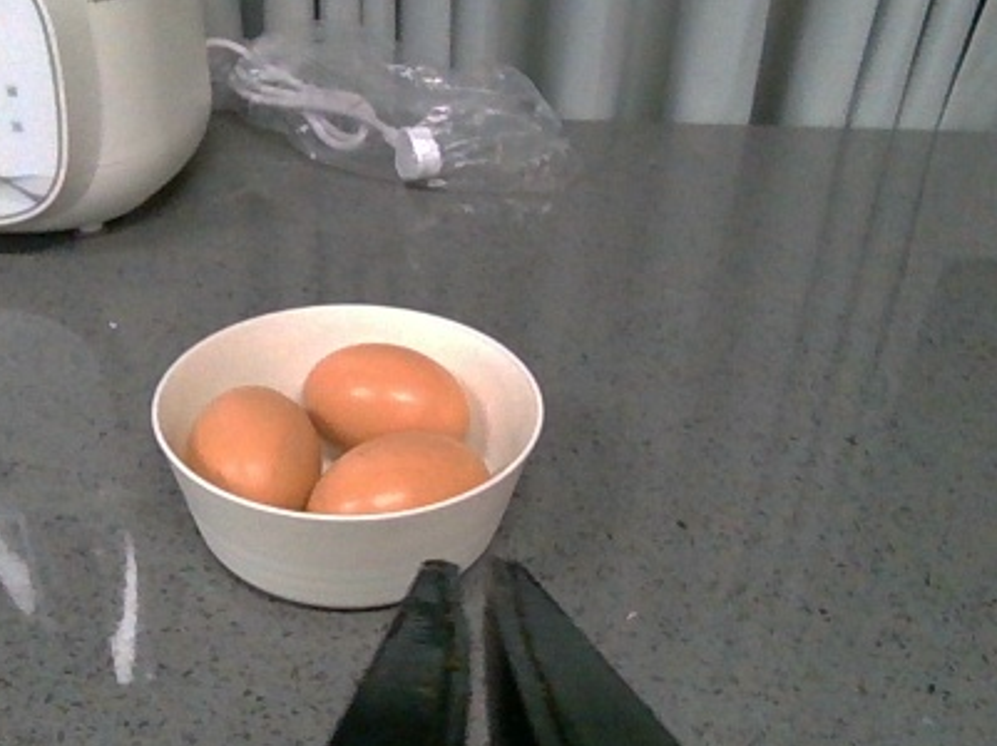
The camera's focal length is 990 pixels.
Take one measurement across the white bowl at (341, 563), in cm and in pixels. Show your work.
Actual span ≈ 11.4 cm
Edge pixels: (194, 519), (523, 366)
Span in the image = √((523 - 194)² + (519 - 366)²) = 363 px
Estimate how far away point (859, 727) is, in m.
0.254
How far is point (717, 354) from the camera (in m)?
0.419
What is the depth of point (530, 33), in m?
0.712
